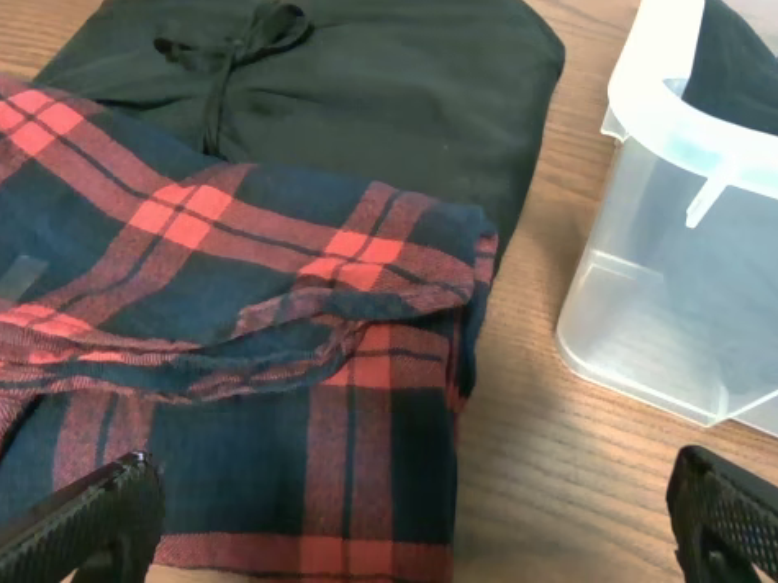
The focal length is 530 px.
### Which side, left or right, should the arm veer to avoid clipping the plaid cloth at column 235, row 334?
Right

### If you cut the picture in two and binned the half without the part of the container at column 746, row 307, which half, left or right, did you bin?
Left

